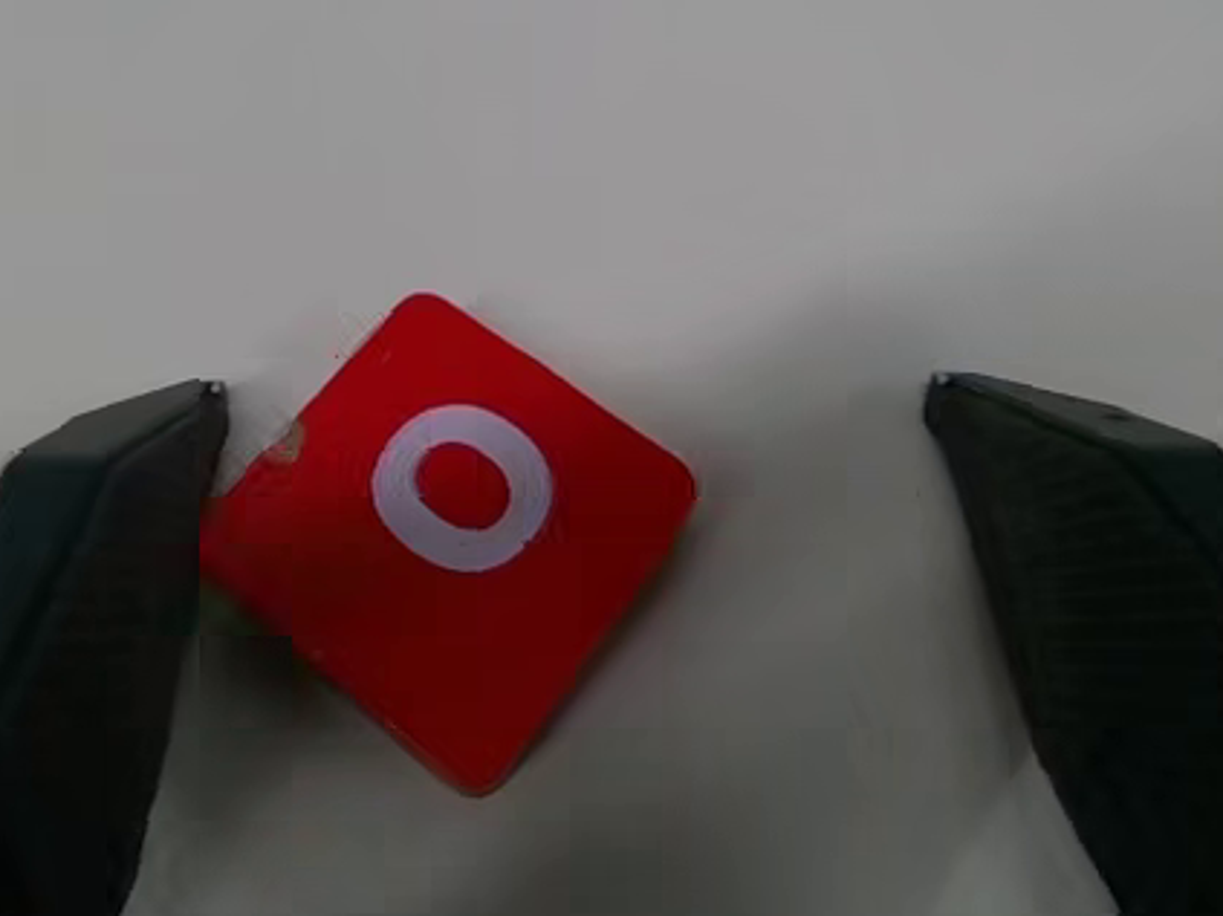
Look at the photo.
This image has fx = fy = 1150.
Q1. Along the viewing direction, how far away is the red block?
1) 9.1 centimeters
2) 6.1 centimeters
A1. 1

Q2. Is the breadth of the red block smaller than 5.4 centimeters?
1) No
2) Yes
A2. 2

